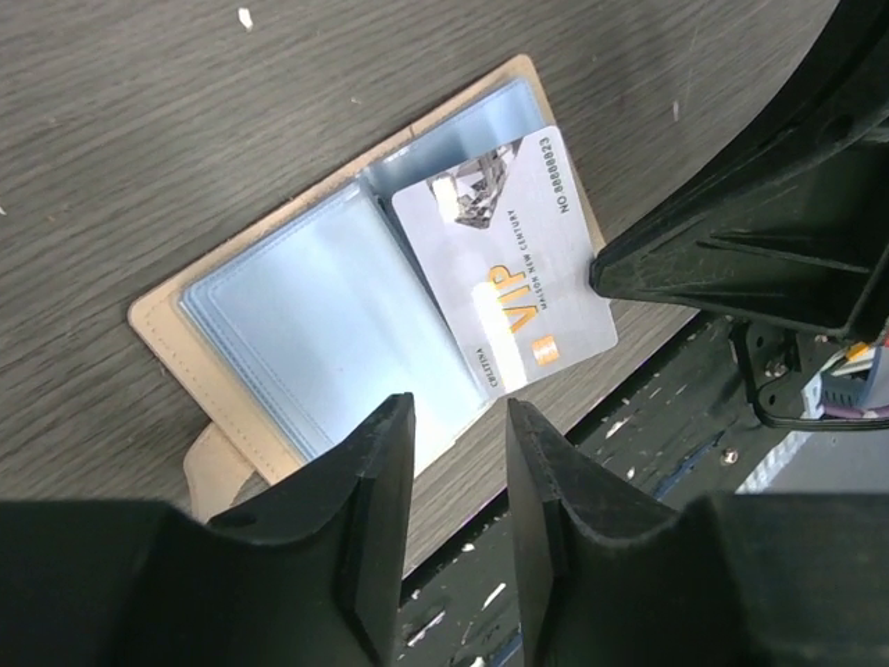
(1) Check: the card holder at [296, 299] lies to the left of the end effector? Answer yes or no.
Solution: Yes
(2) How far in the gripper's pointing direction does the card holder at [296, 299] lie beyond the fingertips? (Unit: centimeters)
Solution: Approximately 4.1cm
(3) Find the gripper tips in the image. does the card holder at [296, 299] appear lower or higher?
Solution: Higher
